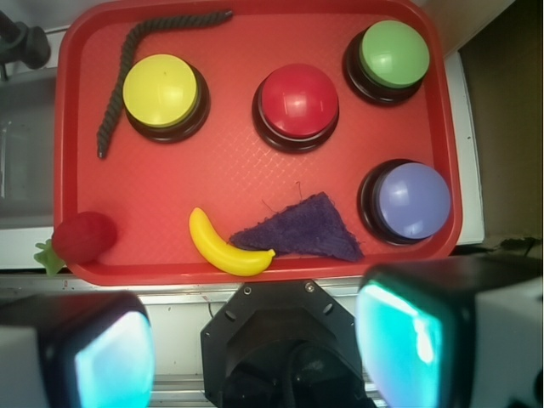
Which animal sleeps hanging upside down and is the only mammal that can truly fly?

A bat

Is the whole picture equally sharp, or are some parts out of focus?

No, the middle of the scene is fairly clear, but the gripper parts at the bottom corners are blurry.

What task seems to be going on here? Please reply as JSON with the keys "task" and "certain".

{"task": "possibly pressing buttons or picking up objects from a tray", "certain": false}

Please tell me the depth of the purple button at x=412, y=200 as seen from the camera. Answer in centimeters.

It's 25.1 cm away.

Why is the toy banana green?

The toy banana isn't green; it's yellow.

